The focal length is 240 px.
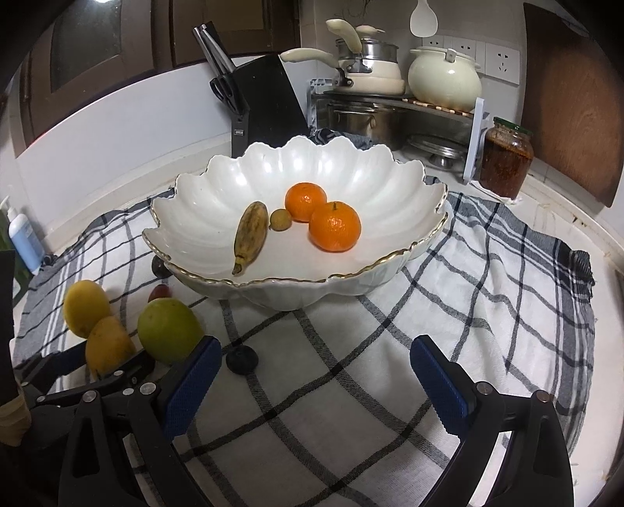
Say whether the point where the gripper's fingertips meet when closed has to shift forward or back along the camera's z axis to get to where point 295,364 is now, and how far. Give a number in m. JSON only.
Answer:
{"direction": "forward", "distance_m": 0.023}

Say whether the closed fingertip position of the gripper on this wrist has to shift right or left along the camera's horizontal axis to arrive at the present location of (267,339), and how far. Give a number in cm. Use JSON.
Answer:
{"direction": "left", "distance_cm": 3.6}

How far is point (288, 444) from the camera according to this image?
112 millimetres

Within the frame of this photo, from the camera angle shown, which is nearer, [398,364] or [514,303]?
[398,364]

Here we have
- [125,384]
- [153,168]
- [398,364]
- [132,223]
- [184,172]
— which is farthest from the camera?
[184,172]

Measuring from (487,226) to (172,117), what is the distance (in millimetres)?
601

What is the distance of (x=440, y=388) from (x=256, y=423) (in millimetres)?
108

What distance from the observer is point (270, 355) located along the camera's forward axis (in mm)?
158

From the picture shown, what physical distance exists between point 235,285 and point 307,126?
47.2 cm

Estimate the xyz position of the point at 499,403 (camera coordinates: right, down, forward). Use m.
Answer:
(0.061, 0.045, 0.052)

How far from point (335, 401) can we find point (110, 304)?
24.7 centimetres

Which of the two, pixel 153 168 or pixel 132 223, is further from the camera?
pixel 153 168

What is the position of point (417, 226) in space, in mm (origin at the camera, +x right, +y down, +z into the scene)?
(92, -38, 201)

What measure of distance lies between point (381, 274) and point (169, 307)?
0.452 ft

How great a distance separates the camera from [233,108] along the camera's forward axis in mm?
380

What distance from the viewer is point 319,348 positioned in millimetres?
160

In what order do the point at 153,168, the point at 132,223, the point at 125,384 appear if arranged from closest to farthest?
1. the point at 125,384
2. the point at 132,223
3. the point at 153,168

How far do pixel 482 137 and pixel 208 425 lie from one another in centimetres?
53.4

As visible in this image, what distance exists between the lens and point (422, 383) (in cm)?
9.2

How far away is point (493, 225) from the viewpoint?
0.260 m

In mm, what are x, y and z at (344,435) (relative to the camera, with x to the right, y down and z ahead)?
(17, 98, 115)

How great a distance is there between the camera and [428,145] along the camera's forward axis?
37.7cm

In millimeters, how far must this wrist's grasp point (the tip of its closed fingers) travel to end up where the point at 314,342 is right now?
38

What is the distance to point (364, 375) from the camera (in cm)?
14.4

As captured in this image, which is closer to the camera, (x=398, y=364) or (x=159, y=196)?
(x=398, y=364)

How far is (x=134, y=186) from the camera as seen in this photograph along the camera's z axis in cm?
37.9

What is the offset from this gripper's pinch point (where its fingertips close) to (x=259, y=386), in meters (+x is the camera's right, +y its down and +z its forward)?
(-0.037, 0.040, 0.011)
